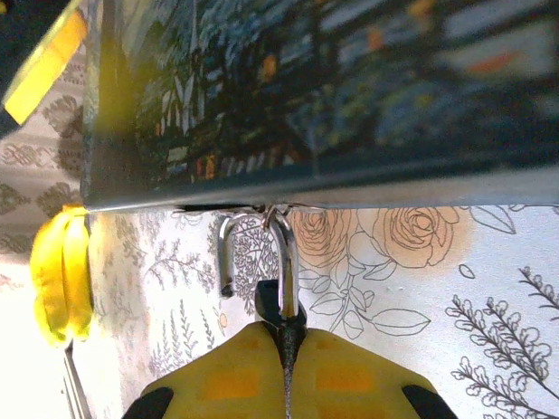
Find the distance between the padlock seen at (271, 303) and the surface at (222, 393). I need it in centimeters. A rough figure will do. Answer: Close to 3 centimeters.
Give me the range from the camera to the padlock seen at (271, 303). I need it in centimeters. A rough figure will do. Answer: Roughly 9 centimeters.
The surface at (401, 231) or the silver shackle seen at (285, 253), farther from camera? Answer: The surface at (401, 231) sits farther back.
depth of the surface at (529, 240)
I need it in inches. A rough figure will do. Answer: Its depth is about 3 inches.
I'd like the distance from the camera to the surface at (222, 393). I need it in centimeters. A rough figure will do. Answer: It's roughly 6 centimeters from the lens.
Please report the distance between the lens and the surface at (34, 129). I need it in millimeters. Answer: About 554 millimeters from the camera.
